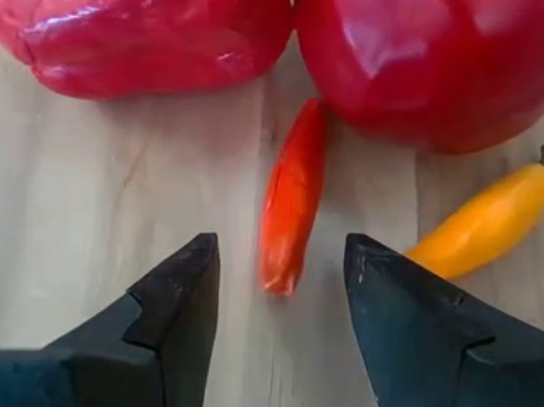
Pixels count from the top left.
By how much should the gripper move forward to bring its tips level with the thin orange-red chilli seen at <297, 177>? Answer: 1.5cm
